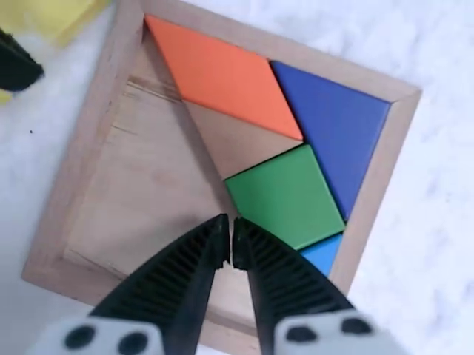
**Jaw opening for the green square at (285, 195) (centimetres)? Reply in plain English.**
The span of the green square at (285, 195) from edge to edge is 3.2 centimetres.

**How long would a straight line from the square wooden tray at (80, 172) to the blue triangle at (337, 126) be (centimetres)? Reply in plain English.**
The square wooden tray at (80, 172) and the blue triangle at (337, 126) sit about 10.1 centimetres from each other.

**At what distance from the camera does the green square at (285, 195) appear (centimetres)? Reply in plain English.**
From the viewpoint of this photo, the green square at (285, 195) is 12.8 centimetres away.

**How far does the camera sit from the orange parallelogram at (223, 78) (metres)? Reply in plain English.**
The depth of the orange parallelogram at (223, 78) is 0.127 metres.

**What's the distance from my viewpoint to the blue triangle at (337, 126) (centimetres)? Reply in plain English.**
The blue triangle at (337, 126) has a depth from the camera of 12.7 centimetres.

